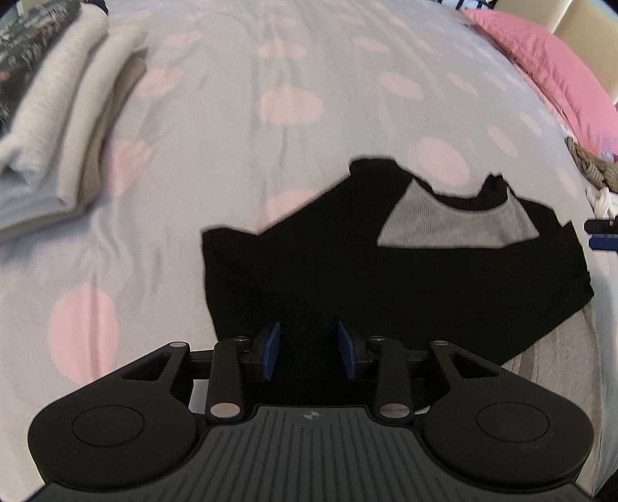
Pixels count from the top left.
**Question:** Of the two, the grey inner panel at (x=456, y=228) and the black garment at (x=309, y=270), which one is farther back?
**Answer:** The grey inner panel.

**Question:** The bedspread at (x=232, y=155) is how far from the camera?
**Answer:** Approximately 0.23 m.

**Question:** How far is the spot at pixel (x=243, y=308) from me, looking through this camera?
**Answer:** Approximately 0.17 m.

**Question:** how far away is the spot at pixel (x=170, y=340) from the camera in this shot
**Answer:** Approximately 0.16 m.

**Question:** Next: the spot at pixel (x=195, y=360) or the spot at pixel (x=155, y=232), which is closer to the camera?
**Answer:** The spot at pixel (x=195, y=360).

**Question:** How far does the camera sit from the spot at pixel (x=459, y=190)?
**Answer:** Approximately 0.26 m.

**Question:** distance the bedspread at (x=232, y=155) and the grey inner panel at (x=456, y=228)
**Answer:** Approximately 0.20 m.

